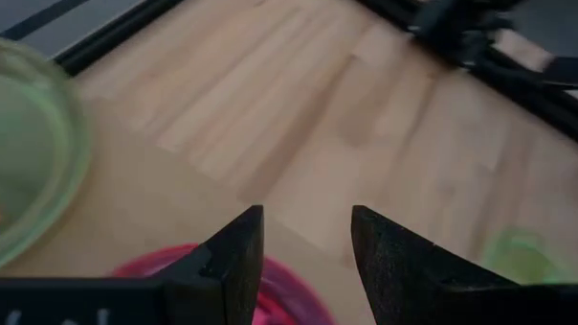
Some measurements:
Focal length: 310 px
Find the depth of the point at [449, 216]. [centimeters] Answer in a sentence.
The point at [449, 216] sits 40.8 cm from the camera.
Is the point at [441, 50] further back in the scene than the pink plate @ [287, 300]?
yes
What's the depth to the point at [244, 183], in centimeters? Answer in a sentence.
From where the picture was taken, the point at [244, 183] is about 35.8 cm away.
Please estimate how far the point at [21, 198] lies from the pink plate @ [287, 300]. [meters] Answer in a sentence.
The straight-line distance between the point at [21, 198] and the pink plate @ [287, 300] is 0.158 m.
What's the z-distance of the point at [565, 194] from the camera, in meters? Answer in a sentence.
The estimated depth of the point at [565, 194] from the camera is 0.476 m.
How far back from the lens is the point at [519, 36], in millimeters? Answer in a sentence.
The range from the camera to the point at [519, 36] is 622 mm.
